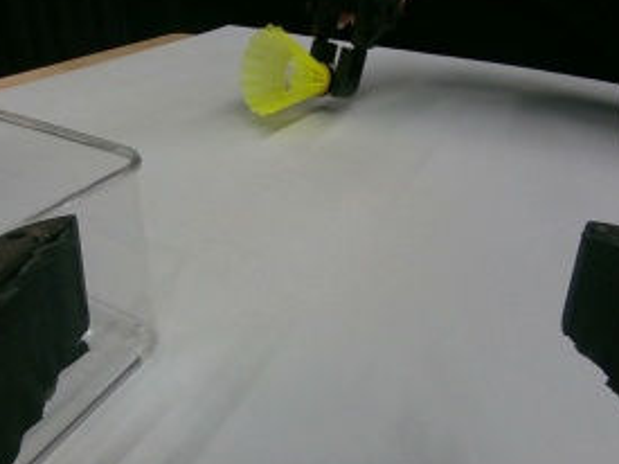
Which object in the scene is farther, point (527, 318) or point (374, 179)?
point (374, 179)

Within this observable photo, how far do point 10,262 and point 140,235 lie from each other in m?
0.08

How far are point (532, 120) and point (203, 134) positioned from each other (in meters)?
0.28

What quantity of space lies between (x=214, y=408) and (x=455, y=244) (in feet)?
0.51

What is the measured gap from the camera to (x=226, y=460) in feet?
0.50

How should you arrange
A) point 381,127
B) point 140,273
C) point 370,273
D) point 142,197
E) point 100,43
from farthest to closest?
point 100,43, point 381,127, point 142,197, point 370,273, point 140,273

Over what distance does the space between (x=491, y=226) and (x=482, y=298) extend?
2.60 inches

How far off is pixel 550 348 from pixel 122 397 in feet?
0.55

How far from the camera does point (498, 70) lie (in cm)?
55.6

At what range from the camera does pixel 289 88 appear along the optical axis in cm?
38.5

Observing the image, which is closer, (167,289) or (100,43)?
(167,289)

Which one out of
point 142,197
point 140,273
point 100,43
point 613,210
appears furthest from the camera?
point 100,43

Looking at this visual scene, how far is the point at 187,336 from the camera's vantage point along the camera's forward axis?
0.19 meters

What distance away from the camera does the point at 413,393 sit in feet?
0.59

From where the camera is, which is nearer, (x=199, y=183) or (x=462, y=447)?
(x=462, y=447)

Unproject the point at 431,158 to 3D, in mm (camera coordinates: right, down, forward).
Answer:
(85, -52, 351)

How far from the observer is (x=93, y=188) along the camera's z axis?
127mm

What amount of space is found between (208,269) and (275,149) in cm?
14.2

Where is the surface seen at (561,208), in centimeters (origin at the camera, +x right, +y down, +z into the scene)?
(15.1, -1.4, 30.2)

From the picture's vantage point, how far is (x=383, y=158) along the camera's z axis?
1.135ft

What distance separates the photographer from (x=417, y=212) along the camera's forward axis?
286 mm

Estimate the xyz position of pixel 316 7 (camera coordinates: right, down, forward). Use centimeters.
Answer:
(0.5, -18.9, 40.7)

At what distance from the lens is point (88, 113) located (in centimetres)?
38.0
